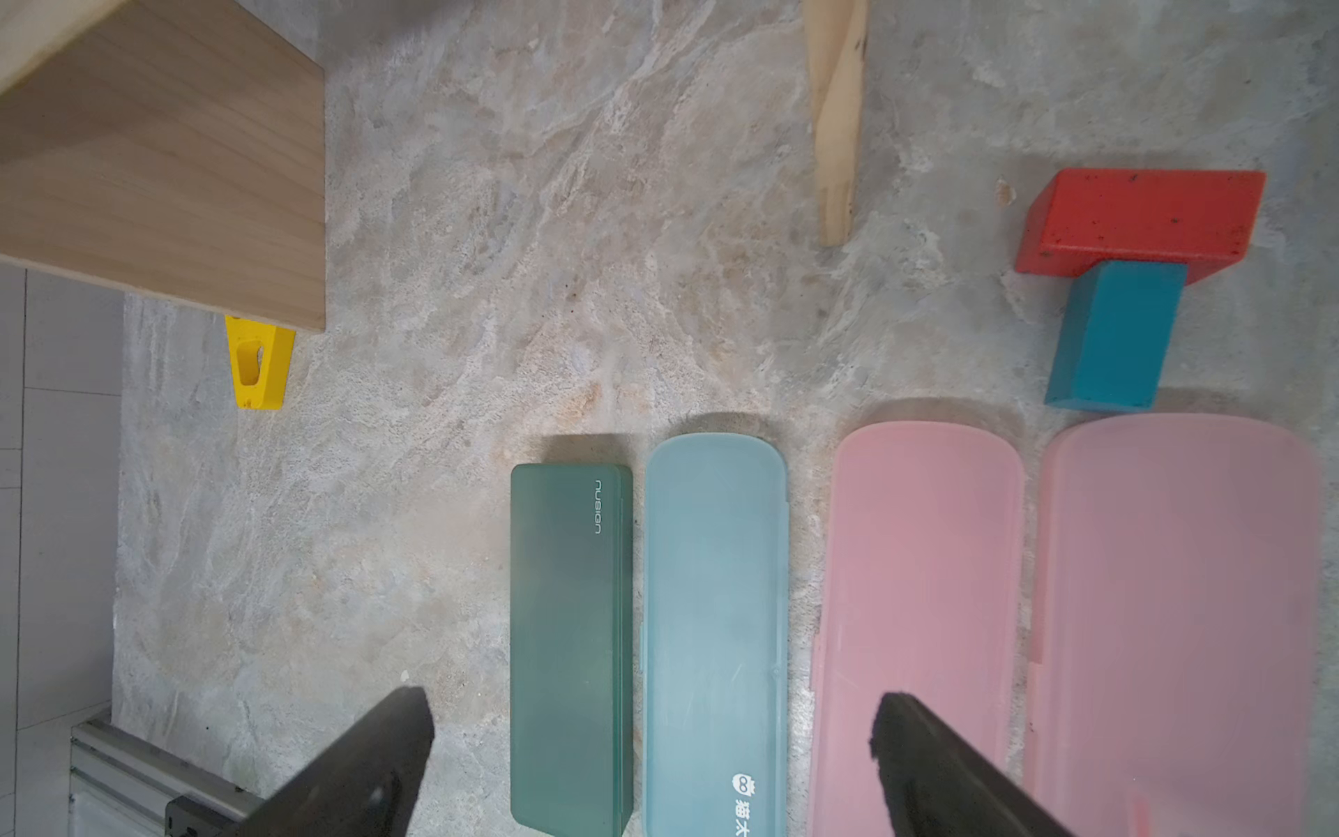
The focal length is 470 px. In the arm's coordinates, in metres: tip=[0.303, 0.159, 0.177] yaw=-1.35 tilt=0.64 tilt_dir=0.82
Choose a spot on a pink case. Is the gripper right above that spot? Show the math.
Pink case: at (918, 623)
Spot straight below the gripper: (771, 563)
Gap right in the image ≈ 0.066 m
Gap up in the image ≈ -0.022 m
Image right, in the arm's axes = (cos(yaw), sin(yaw)) = (cos(-1.35), sin(-1.35)) = (0.219, -0.976)
Image up, in the arm's axes = (-sin(yaw), cos(yaw)) = (0.976, 0.219)
Move = gap right × image right + gap up × image up = 0.066 × (0.219, -0.976) + (-0.022) × (0.976, 0.219) = (-0.007, -0.069) m
Goal = tip + move = (0.303, 0.159) + (-0.007, -0.069) = (0.296, 0.090) m
Length of the move = √((-0.007)² + (-0.069)²) = 0.069 m
Lined up (within 0.02 m)? 0.069 ≥ 0.02, so no
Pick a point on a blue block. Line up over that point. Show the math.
Blue block: at (1127, 294)
Spot straight below the gripper: (771, 563)
Gap right in the image ≈ 0.134 m
Gap up in the image ≈ 0.106 m
Image right, in the arm's axes = (cos(yaw), sin(yaw)) = (cos(-1.35), sin(-1.35)) = (0.219, -0.976)
Image up, in the arm's axes = (-sin(yaw), cos(yaw)) = (0.976, 0.219)
Move = gap right × image right + gap up × image up = 0.134 × (0.219, -0.976) + 0.106 × (0.976, 0.219) = (0.133, -0.108) m
Goal = tip + move = (0.303, 0.159) + (0.133, -0.108) = (0.436, 0.051) m
Length of the move = √(0.133² + (-0.108)²) = 0.171 m
Lined up already (within 0.02 m)? 0.171 ≥ 0.02, so no
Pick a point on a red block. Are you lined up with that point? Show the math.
Red block: at (1104, 213)
Spot straight below the gripper: (771, 563)
Gap right in the image ≈ 0.126 m
Gap up in the image ≈ 0.135 m
Image right, in the arm's axes = (cos(yaw), sin(yaw)) = (cos(-1.35), sin(-1.35)) = (0.219, -0.976)
Image up, in the arm's axes = (-sin(yaw), cos(yaw)) = (0.976, 0.219)
Move = gap right × image right + gap up × image up = 0.126 × (0.219, -0.976) + 0.135 × (0.976, 0.219) = (0.159, -0.093) m
Goal = tip + move = (0.303, 0.159) + (0.159, -0.093) = (0.462, 0.066) m
Length of the move = √(0.159² + (-0.093)²) = 0.184 m
Lined up (within 0.02 m)? 0.184 ≥ 0.02, so no
